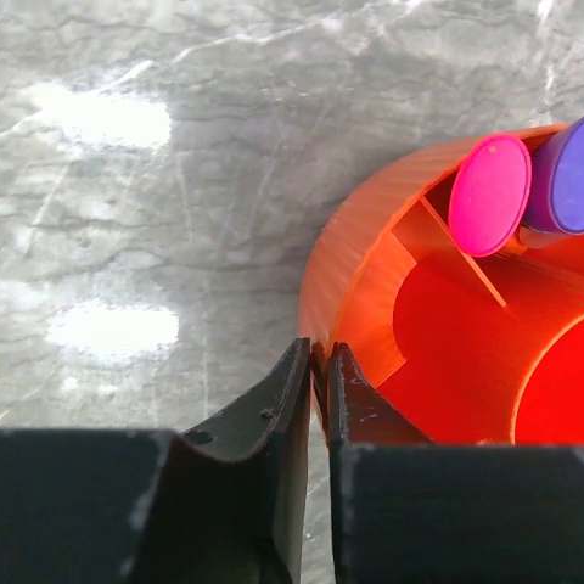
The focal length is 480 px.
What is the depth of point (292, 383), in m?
0.104
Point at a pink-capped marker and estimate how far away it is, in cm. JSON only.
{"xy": [488, 197], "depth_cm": 11.9}
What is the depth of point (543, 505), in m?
0.031
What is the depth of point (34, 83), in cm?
17.0
